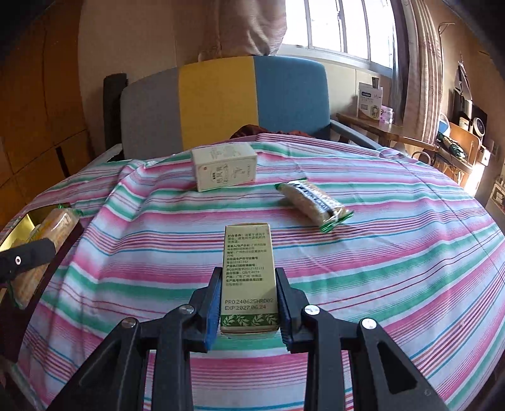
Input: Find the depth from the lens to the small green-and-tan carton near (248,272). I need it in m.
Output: About 0.107m.
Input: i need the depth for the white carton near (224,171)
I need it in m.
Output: About 0.281m.
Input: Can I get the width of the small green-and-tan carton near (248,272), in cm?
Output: About 2.9cm.
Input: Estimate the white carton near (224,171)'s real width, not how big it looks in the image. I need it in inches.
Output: About 3.8in.
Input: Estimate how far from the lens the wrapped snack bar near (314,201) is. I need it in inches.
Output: About 9.0in.
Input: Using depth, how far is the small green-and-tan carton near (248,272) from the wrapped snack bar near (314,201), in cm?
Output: About 15.5cm.
